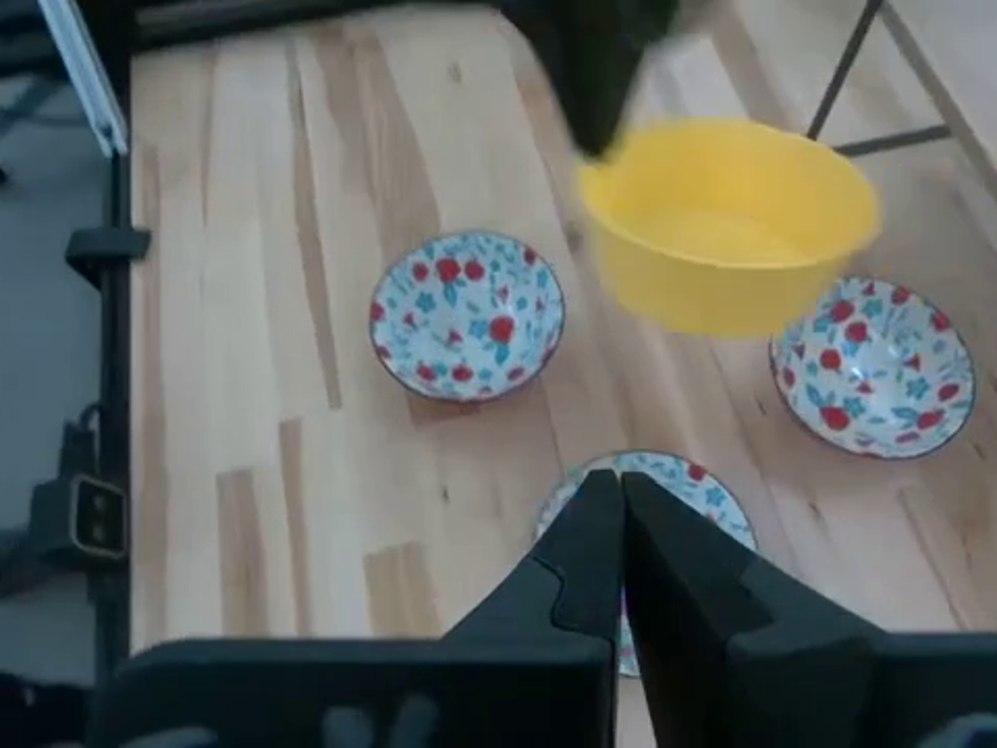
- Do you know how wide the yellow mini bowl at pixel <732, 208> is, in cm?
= 10.5
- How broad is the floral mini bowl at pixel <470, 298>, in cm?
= 12.1
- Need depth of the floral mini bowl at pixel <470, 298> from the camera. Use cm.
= 46.6
